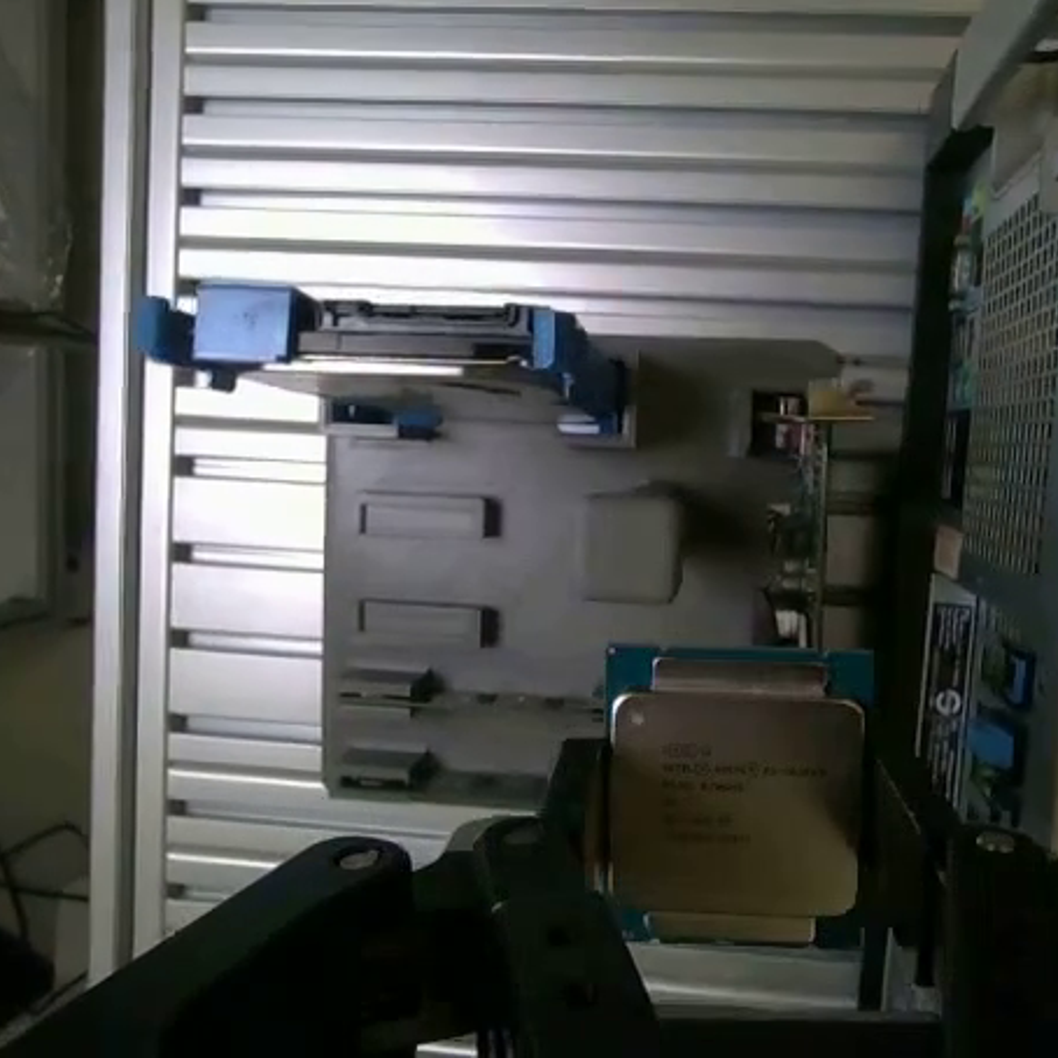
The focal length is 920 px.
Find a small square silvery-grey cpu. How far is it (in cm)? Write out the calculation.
Location: (735, 791)
Endpoints: (732, 915), (738, 696)
Span in the image = √((738 - 732)² + (915 - 696)²) = 219 px
True span ≈ 3.3 cm
Depth = focal length × true span / span in the image = 920 × 3.3 / 219 = 13.9 cm
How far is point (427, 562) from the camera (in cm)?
39.6
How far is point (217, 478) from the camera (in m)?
0.414
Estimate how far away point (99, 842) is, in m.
0.426
